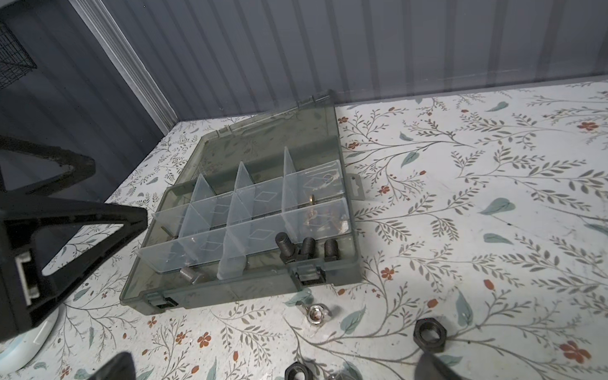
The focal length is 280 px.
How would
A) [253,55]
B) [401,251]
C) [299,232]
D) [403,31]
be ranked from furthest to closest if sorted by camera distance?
1. [253,55]
2. [403,31]
3. [299,232]
4. [401,251]

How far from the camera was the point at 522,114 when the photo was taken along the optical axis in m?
0.394

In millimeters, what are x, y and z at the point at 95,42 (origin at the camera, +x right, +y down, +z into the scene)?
(-514, -336, 663)

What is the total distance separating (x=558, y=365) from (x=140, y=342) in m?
0.411

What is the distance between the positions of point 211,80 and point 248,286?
1.792 ft

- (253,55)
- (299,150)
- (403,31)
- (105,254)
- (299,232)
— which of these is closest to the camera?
(105,254)

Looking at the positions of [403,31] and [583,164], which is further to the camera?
[403,31]

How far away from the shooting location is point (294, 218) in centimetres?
32.0

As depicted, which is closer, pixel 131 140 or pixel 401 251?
pixel 401 251

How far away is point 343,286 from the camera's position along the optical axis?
303 mm

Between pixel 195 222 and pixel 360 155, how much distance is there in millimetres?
259

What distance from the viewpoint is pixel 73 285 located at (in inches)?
5.38

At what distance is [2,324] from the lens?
0.353 feet

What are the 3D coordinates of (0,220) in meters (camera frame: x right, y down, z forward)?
(-0.125, 0.012, 0.103)

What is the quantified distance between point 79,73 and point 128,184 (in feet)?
0.889

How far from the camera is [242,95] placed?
26.76 inches

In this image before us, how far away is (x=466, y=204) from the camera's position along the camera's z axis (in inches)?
12.90

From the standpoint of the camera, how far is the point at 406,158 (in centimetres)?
40.4

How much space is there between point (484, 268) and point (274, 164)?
280mm

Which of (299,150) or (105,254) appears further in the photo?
(299,150)

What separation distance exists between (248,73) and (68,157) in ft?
1.592

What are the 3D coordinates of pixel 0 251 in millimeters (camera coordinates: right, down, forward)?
(-124, 23, 102)

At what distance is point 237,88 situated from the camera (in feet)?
2.203
